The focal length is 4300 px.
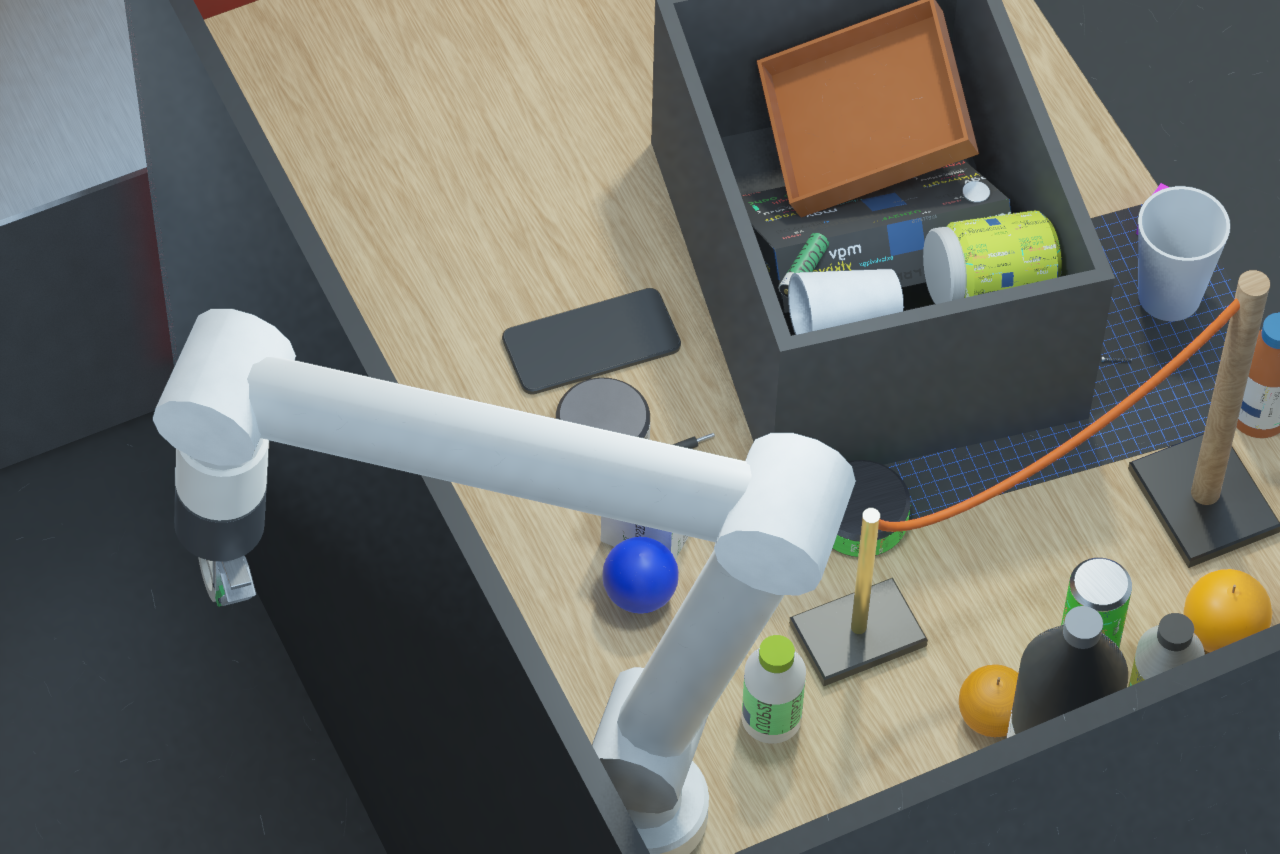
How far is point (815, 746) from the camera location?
3.697 meters

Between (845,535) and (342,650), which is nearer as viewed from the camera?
(845,535)

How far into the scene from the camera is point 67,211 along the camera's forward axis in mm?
4397

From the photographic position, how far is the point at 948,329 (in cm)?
369.6

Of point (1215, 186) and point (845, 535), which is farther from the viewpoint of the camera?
point (1215, 186)

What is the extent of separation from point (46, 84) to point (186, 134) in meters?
0.479

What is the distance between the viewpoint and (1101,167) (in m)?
4.040

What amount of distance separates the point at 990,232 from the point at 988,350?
10.6 cm

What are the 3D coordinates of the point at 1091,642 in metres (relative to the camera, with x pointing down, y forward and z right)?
(0.171, 3.406, 0.357)

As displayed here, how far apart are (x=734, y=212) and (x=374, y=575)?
20.11 inches

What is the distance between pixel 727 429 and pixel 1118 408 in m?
0.408

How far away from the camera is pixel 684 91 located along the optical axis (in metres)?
3.825

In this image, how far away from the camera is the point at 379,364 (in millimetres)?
3655

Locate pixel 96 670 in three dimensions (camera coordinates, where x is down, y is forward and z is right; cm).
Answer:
(25.9, 457.7, -57.8)

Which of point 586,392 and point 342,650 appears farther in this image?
point 342,650

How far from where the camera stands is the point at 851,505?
12.430 feet

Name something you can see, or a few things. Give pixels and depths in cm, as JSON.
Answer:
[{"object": "coin", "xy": [976, 192], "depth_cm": 382.9}, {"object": "phone", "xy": [591, 341], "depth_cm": 391.4}]

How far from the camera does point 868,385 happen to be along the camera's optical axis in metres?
3.736
